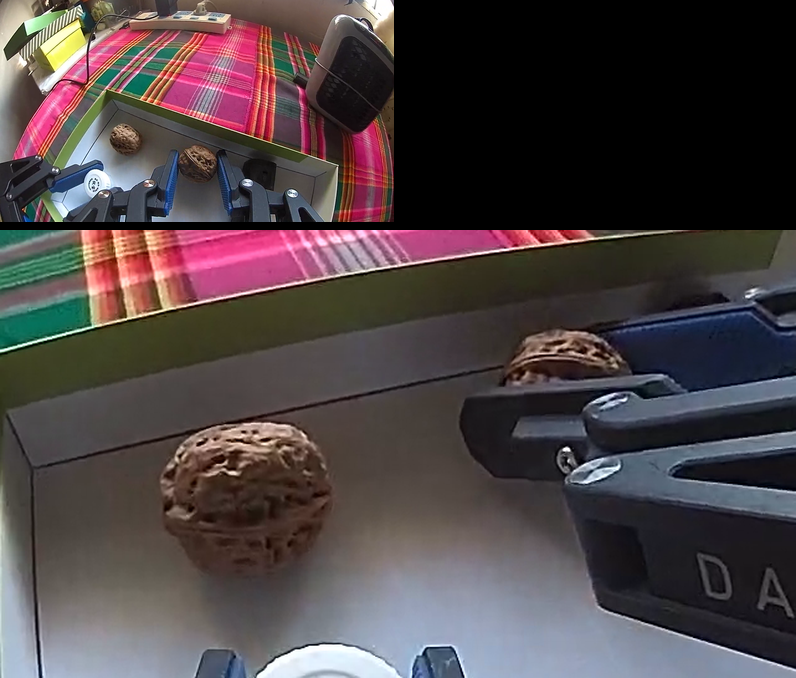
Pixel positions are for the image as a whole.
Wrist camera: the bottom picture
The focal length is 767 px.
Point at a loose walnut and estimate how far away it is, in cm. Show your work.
Position in the image: (247, 498)
Opposite edges: (162, 507), (333, 489)
Size in the image = √((333 - 162)² + (507 - 489)²) = 172 px
Physical size ≈ 3.2 cm
Depth = focal length × physical size / size in the image = 767 × 3.2 / 172 = 14.3 cm
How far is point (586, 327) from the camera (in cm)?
18.0
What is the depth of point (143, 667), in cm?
13.7
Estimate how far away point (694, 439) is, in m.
0.090
